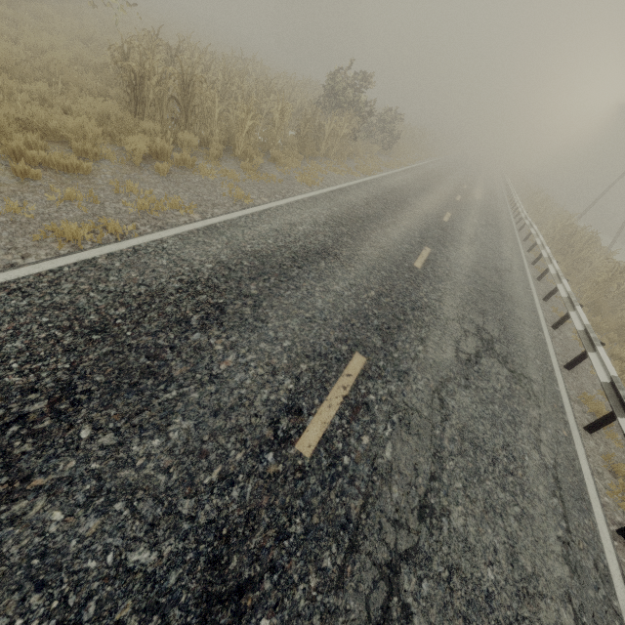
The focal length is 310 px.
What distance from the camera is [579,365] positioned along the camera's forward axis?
25.1ft

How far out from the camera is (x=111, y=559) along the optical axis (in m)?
2.01

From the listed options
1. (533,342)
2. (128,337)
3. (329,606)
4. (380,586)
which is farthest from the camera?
(533,342)

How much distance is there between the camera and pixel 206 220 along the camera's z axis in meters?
5.80

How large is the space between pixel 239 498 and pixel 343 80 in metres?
19.3

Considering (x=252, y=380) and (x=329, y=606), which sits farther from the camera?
(x=252, y=380)

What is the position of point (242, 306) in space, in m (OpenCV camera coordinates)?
(-0.96, -0.09, 4.28)

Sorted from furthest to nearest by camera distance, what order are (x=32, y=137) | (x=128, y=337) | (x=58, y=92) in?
(x=58, y=92) > (x=32, y=137) > (x=128, y=337)

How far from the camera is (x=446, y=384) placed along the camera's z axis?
4672 millimetres

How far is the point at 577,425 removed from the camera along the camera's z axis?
18.0 feet

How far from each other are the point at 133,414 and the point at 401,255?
22.2 feet

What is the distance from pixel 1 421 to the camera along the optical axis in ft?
7.72

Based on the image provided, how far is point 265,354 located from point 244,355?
0.84 ft

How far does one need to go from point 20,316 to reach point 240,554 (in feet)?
9.84

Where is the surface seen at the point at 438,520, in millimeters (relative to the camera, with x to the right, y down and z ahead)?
(1235, 2027, 3053)

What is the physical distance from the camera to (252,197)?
768 cm

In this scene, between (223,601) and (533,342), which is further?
(533,342)

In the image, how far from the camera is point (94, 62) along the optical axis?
9.95 meters

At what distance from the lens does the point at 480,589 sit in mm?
2746

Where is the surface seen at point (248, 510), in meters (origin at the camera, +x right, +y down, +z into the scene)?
(-0.51, 1.58, 2.49)

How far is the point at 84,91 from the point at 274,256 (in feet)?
26.1

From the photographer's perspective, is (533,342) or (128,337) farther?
(533,342)
